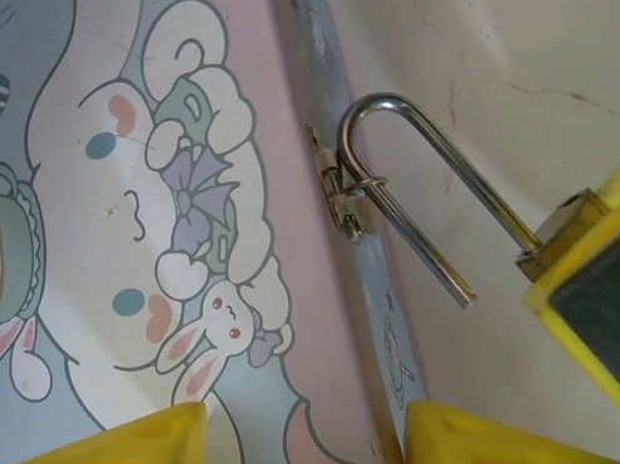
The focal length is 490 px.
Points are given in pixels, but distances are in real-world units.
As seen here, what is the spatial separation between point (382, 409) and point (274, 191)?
41 millimetres

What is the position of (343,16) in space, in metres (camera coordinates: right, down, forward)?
(0.011, -0.073, 0.168)

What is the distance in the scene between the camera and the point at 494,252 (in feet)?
0.479

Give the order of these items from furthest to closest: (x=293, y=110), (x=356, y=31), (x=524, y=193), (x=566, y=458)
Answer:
1. (x=356, y=31)
2. (x=524, y=193)
3. (x=293, y=110)
4. (x=566, y=458)

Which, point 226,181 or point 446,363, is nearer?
point 226,181

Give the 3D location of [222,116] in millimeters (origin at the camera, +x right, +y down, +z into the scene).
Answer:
(-16, -21, 92)

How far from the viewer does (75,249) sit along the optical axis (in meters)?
0.101

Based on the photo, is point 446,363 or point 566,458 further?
point 446,363

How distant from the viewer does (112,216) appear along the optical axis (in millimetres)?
99

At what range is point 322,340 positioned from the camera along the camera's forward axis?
82 millimetres

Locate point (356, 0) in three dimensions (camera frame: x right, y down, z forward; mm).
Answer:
(15, -78, 167)

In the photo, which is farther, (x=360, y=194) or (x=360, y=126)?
(x=360, y=126)

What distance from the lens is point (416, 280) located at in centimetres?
15.3

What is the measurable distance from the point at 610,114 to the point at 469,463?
0.376 ft

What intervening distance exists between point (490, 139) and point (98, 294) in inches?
4.58

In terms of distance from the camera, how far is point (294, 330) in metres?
0.084

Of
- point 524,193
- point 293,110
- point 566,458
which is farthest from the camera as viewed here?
point 524,193

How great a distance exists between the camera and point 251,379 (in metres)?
0.086

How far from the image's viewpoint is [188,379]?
0.091 m

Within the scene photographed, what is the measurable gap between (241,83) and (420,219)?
0.270 ft

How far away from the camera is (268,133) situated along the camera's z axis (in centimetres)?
8.9

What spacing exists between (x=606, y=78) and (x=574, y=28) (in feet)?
0.058

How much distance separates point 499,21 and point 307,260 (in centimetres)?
11.1
